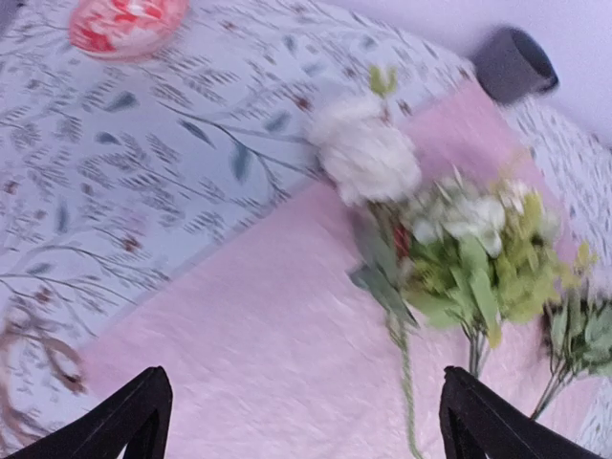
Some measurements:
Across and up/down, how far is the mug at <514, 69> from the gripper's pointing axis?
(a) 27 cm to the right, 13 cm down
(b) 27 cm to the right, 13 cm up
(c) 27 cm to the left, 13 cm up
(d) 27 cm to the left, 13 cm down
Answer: b
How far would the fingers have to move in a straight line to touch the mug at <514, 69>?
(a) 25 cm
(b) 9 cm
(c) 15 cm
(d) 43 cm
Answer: d
